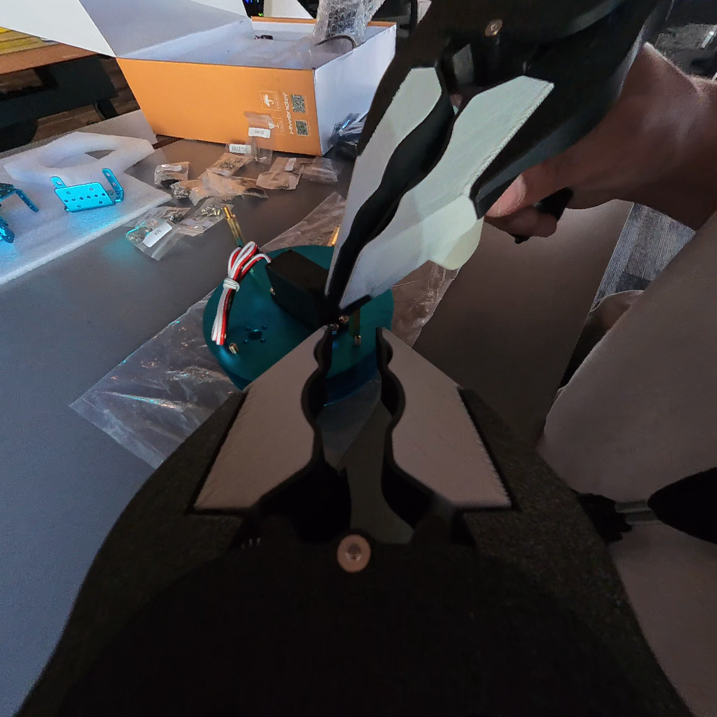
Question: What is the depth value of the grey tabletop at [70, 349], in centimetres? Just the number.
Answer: 22.8

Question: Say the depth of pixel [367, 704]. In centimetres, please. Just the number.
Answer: 3.7

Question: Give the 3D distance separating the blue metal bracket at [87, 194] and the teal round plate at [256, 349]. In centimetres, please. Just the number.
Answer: 31.8

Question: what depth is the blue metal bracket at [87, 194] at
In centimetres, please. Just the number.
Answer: 31.9

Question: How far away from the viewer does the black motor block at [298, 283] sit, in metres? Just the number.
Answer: 0.158

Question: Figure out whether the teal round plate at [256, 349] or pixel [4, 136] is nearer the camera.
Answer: teal round plate at [256, 349]

